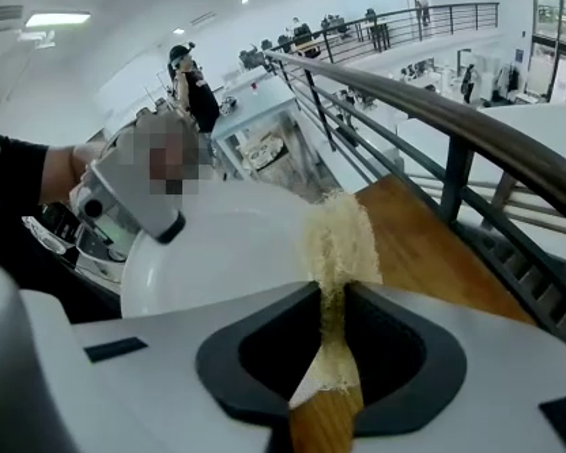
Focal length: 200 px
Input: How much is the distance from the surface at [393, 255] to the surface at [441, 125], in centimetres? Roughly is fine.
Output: ~36 cm.
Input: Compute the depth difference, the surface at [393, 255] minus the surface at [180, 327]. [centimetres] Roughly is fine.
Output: ~44 cm.
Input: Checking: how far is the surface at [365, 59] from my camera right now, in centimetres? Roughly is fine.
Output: ~346 cm.
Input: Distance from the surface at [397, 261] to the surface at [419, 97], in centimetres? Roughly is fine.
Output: ~45 cm.
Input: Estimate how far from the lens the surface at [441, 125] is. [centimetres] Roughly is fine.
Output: ~35 cm.
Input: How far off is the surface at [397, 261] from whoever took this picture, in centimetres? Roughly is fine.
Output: ~50 cm.
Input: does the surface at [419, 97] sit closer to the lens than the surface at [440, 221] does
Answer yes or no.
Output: Yes.
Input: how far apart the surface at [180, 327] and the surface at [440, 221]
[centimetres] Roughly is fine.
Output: ~63 cm.
